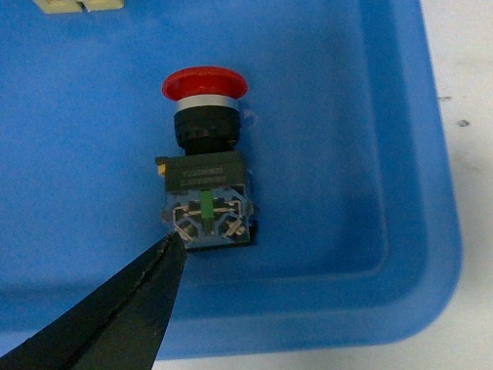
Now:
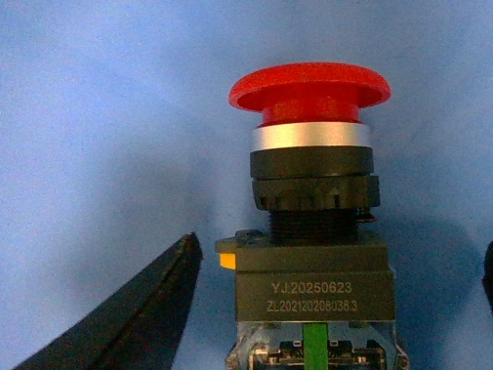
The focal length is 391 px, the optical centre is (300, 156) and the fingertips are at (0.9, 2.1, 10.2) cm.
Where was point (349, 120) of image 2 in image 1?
[223, 94]
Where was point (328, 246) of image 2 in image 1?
[211, 153]
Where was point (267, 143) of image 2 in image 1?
[181, 107]
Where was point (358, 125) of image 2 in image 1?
[228, 97]
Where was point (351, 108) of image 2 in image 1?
[224, 89]
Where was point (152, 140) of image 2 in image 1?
[119, 122]
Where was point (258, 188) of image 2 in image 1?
[177, 132]
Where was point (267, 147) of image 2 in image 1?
[181, 109]
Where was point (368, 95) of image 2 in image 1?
[233, 82]
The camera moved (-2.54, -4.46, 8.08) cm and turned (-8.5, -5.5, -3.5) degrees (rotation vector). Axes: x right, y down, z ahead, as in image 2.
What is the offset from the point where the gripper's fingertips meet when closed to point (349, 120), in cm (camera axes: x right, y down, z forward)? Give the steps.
In image 1: (223, 94)
Lens distortion: small
Without the rotation = (223, 94) rotated by (8.5, 5.5, 3.5) degrees = (265, 30)
Parallax in y = 30 − 120 = -90 px
Pixels from centre = 30 − 156 = -126 px
Depth = (focal length × move down − pixels from centre × move ahead) ÷ parallax = (391 × (-4.46) − (-126) × 8.08) ÷ (-90) = (-1743.86 − (-1018.08)) ÷ (-90) = -725.78 ÷ (-90) = 8.1 cm
Right of the camera = (x − centre x) × depth ÷ focal length = (349 − 300) × 8.1 ÷ 391 = 1.0 cm
Down from the camera = (y − centre y) × depth ÷ focal length = (120 − 156) × 8.1 ÷ 391 = -0.7 cm
From the fingertips = (right, down, depth) − fingertips = (1.0, -0.7, 8.1) − (0.9, 2.1, 10.2) = (0.1, -2.8, -2.1) cm
Between the fingers? no
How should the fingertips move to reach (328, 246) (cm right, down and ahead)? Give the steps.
In image 1: (211, 153)
Lens distortion: small
Without the rotation = (211, 153) rotated by (8.5, 5.5, 3.5) degrees = (251, 91)
Parallax in y = 91 − 246 = -155 px
Pixels from centre = 91 − 156 = -65 px
Depth = (focal length × move down − pixels from centre × move ahead) ÷ parallax = (391 × (-4.46) − (-65) × 8.08) ÷ (-155) = (-1743.86 − (-525.2)) ÷ (-155) = -1218.66 ÷ (-155) = 7.9 cm
Right of the camera = (x − centre x) × depth ÷ focal length = (328 − 300) × 7.9 ÷ 391 = 0.6 cm
Down from the camera = (y − centre y) × depth ÷ focal length = (246 − 156) × 7.9 ÷ 391 = 1.8 cm
From the fingertips = (right, down, depth) − fingertips = (0.6, 1.8, 7.9) − (0.9, 2.1, 10.2) = (-0.3, -0.3, -2.3) cm
Between the fingers? maybe
